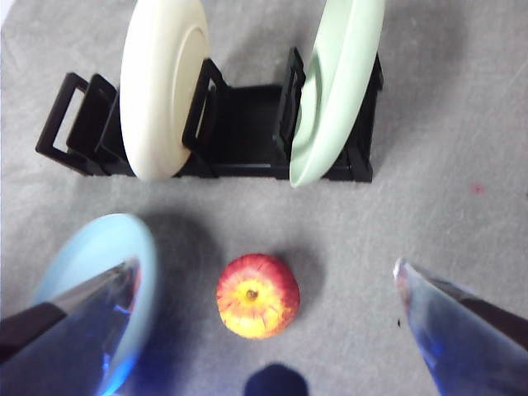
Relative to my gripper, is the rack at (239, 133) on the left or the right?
Left.
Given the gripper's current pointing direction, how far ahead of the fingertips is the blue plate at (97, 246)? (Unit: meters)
0.283 m.
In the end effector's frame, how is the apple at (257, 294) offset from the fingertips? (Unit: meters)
0.010 m left, then 0.114 m down, then 0.142 m forward.
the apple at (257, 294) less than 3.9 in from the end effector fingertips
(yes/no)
No.
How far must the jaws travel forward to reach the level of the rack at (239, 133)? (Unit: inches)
12.8 in.
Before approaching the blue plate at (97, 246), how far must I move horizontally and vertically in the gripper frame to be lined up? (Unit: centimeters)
20.7 cm left, then 14.6 cm down.
